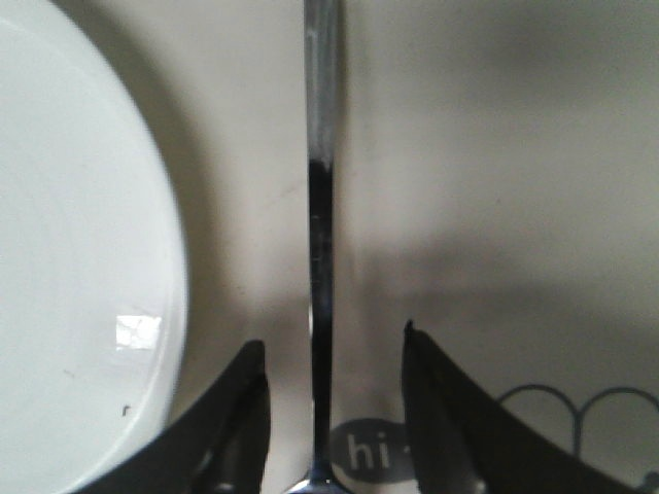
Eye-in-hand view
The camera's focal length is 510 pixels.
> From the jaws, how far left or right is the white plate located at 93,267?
Around 7.2 cm to the left.
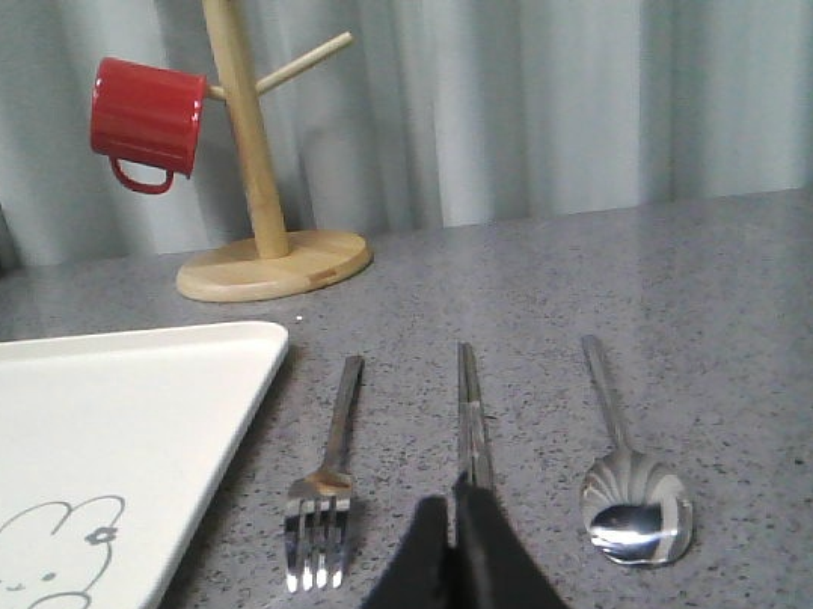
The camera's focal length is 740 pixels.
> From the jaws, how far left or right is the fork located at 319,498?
Around 4.8 cm to the left.
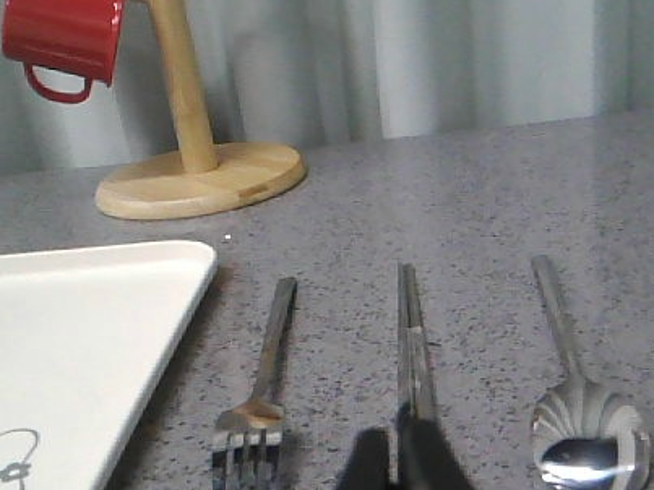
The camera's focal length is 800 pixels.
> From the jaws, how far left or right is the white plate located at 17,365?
Around 16.7 cm to the left.
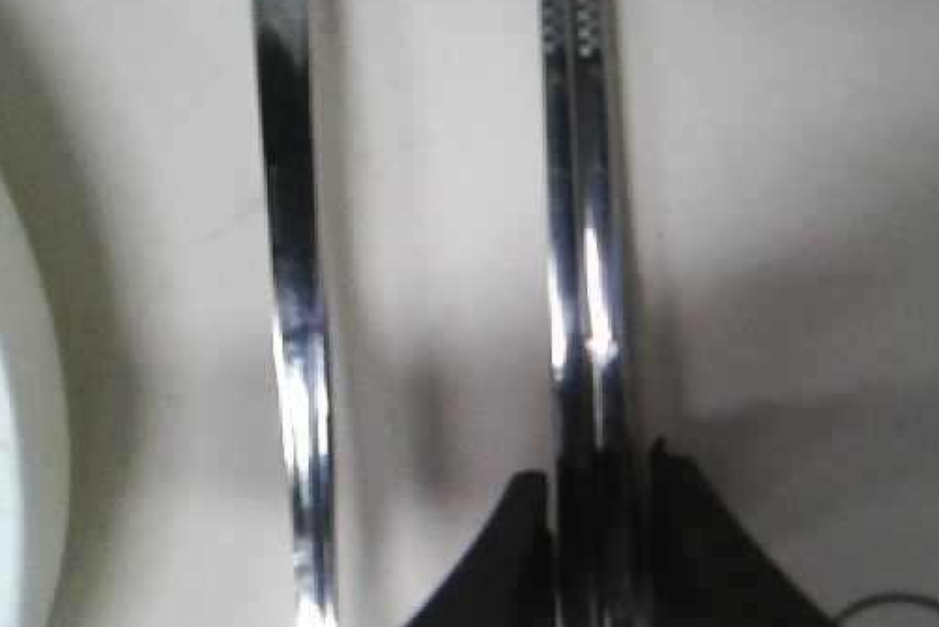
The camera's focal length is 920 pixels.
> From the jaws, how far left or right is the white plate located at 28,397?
Around 7.7 cm to the left.
